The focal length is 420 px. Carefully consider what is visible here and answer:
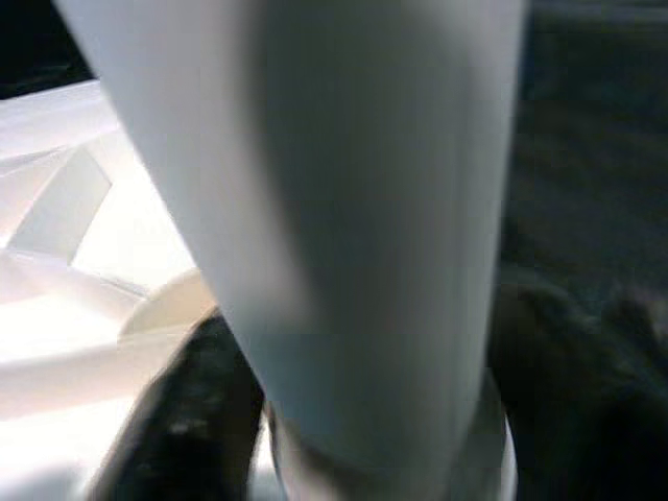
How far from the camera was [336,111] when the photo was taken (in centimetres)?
5.0

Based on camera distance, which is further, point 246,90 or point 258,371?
point 258,371

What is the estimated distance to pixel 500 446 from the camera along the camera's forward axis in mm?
69

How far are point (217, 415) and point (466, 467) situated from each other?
0.04m

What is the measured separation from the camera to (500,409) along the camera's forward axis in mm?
71

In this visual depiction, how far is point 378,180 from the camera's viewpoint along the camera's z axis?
0.05 meters

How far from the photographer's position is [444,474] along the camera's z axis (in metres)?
0.06

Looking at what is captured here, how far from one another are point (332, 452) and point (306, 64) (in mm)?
53

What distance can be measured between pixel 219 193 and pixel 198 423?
0.109 feet

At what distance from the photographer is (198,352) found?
6.6 cm

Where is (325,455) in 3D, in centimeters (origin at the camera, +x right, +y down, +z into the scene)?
(-0.1, 3.1, 6.3)

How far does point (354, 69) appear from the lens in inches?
1.88

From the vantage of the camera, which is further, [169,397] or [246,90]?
[169,397]

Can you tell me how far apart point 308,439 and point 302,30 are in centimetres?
5.4

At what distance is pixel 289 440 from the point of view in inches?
2.60

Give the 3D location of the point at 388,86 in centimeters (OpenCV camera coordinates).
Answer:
(0.7, -2.0, 5.2)

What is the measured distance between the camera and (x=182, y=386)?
61mm

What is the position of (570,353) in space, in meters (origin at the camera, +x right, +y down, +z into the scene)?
(0.035, 0.016, 0.063)
